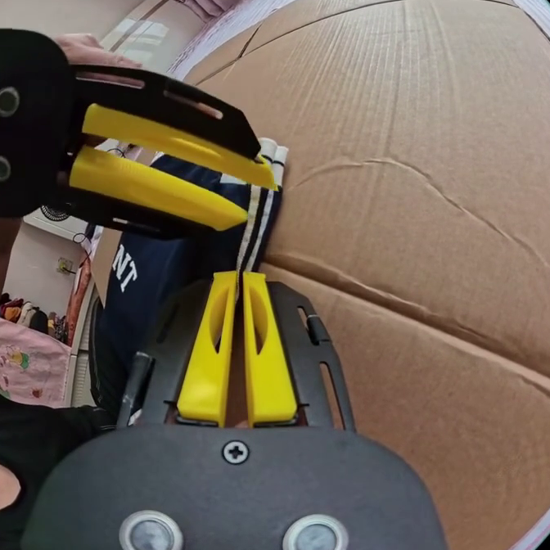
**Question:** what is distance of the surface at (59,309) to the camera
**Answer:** 147.1 inches

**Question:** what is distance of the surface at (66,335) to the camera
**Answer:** 121.4 inches

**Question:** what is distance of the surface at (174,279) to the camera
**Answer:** 24.3 inches

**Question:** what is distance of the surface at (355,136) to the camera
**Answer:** 20.0 inches

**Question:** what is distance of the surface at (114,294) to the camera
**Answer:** 34.3 inches

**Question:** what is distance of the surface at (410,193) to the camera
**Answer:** 15.8 inches

